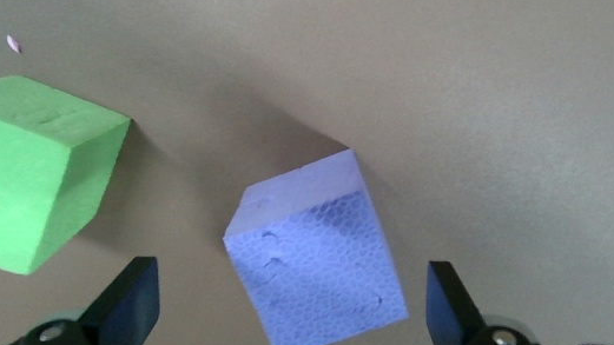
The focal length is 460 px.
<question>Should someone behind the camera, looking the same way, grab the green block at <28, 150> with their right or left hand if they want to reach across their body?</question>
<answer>Right</answer>
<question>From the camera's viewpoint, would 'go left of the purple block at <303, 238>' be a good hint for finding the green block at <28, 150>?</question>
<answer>Yes</answer>
